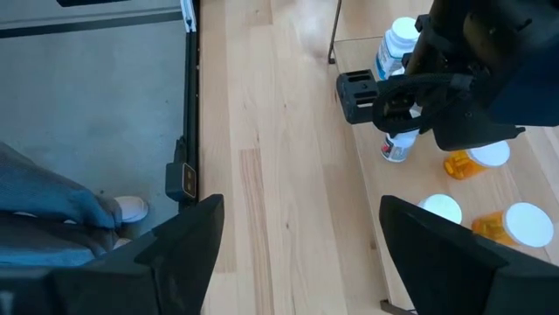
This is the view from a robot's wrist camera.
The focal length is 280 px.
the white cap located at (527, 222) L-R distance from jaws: Right: 249 millimeters
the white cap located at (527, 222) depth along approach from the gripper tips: 154 millimeters
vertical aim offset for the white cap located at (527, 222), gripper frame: Down: 111 millimeters
